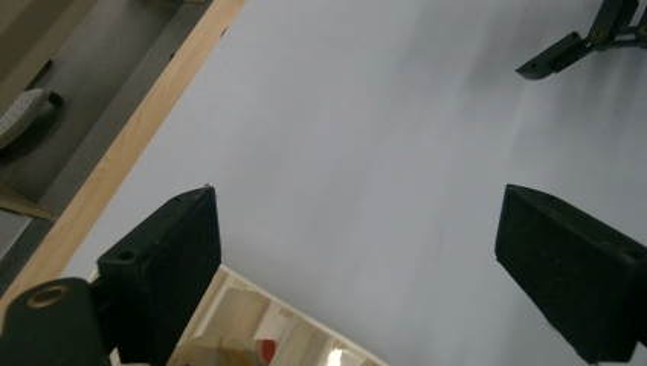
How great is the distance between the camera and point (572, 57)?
8.85 inches

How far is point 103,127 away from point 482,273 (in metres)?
1.534

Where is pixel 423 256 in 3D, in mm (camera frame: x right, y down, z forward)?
(80, 59, 267)

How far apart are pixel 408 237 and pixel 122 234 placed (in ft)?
0.992

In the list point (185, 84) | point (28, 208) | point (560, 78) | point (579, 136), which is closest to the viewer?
point (579, 136)

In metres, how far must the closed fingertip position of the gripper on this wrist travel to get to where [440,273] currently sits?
0.178

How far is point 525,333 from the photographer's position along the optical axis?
0.228 metres

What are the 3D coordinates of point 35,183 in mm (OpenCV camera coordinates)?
(-1163, 2, 1327)

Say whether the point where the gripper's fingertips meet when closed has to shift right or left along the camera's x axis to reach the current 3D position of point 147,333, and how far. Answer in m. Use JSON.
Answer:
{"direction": "left", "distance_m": 0.044}

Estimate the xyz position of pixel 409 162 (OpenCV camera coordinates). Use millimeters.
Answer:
(78, -19, 301)

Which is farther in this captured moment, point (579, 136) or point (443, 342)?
point (579, 136)

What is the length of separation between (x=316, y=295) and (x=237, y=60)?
0.303m

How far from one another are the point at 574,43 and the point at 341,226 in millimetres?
214

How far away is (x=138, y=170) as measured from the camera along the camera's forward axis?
391mm

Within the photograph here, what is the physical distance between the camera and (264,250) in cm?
30.7

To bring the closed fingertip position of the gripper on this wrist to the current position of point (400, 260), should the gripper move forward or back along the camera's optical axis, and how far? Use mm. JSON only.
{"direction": "forward", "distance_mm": 157}

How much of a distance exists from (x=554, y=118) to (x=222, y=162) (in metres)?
0.319

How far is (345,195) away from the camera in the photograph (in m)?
0.306

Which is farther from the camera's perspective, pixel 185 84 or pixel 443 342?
pixel 185 84

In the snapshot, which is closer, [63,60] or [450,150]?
[450,150]

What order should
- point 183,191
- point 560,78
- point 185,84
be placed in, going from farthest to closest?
point 185,84 → point 183,191 → point 560,78

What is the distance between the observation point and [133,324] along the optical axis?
64mm

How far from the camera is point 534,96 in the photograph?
0.954ft

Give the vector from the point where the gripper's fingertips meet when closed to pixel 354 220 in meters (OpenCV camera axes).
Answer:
(0.018, 0.025, 0.181)

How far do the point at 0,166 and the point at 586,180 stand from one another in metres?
1.982

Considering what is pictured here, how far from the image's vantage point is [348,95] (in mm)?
348

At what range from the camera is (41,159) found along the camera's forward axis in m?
1.373
